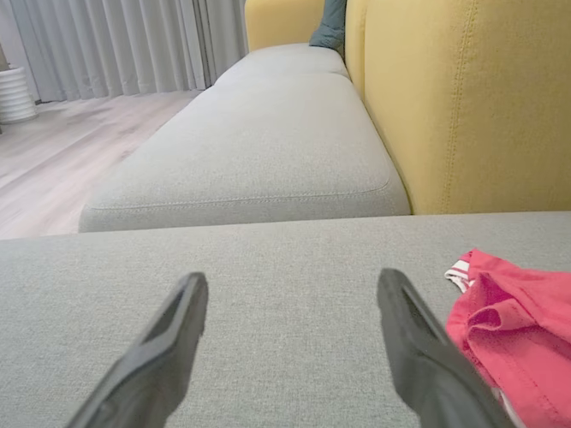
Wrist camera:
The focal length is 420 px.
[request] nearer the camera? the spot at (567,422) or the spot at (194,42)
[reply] the spot at (567,422)
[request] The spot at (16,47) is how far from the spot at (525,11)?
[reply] approx. 426 centimeters
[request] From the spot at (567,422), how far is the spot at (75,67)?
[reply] approx. 445 centimeters
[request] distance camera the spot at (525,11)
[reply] approx. 49 centimeters
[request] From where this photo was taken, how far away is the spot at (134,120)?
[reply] approx. 293 centimeters
